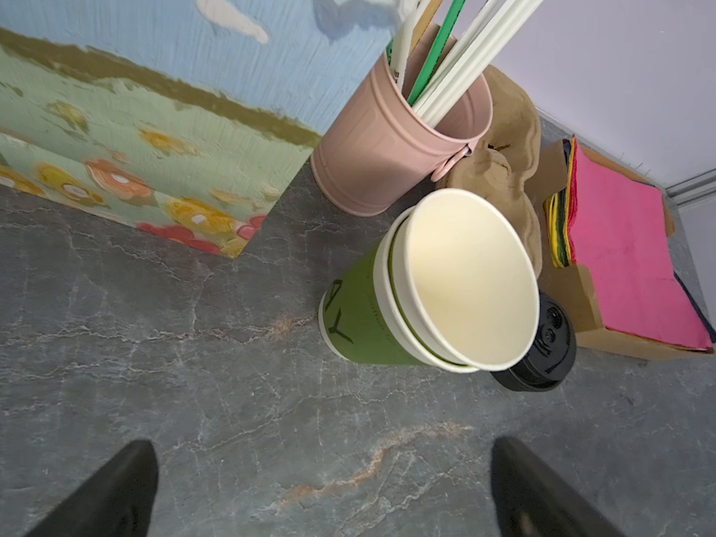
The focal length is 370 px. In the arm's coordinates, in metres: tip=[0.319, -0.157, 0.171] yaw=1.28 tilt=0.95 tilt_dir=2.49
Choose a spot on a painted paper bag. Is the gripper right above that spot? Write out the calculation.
Painted paper bag: pixel (68, 98)
Spot straight below the gripper: (196, 440)
Offset right in the picture: about -0.082 m
Offset up in the picture: about 0.118 m
Picture right, in the arm's axes = (cos(yaw), sin(yaw)) = (cos(1.28), sin(1.28)) = (0.287, 0.958)
Picture up, in the arm's axes = (-sin(yaw), cos(yaw)) = (-0.958, 0.287)
Move = offset right * picture right + offset up * picture up = -0.082 * (0.287, 0.958) + 0.118 * (-0.958, 0.287) = (-0.137, -0.045) m
Goal = tip + move = (0.319, -0.157) + (-0.137, -0.045) = (0.182, -0.202) m
Length of the move = sqrt((-0.137)^2 + (-0.045)^2) = 0.144 m
Lined up (within 0.02 m)? 0.144 >= 0.02, so no
